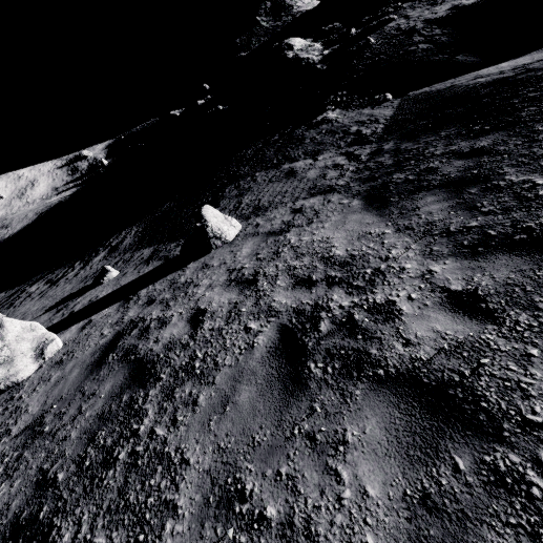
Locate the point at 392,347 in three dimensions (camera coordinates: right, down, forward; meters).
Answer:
(1.18, 0.72, 3.25)

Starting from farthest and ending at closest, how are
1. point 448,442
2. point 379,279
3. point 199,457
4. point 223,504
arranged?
1. point 379,279
2. point 199,457
3. point 223,504
4. point 448,442

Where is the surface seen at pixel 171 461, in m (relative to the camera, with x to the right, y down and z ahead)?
(-0.95, 1.82, 3.43)

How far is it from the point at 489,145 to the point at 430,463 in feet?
19.3

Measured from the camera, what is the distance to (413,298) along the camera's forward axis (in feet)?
12.1

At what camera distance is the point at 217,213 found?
9.71 m

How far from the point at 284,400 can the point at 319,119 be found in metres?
16.0

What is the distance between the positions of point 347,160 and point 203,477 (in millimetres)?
9673

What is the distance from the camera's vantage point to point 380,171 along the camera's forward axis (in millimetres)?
7947

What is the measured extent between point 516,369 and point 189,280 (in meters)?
6.42

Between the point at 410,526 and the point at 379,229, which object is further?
the point at 379,229

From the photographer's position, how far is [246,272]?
21.5 feet

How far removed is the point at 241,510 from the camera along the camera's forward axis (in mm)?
2695

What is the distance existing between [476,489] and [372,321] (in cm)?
180

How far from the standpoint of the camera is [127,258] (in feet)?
46.0

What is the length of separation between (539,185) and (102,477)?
621cm

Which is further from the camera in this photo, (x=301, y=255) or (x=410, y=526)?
(x=301, y=255)

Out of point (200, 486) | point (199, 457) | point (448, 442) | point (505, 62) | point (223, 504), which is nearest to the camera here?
point (448, 442)

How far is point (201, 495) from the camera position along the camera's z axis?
298 cm

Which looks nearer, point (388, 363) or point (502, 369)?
point (502, 369)

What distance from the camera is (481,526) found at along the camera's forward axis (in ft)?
6.31

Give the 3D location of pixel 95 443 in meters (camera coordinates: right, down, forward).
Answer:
(-2.08, 2.03, 4.28)

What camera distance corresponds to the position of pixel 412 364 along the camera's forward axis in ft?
9.74
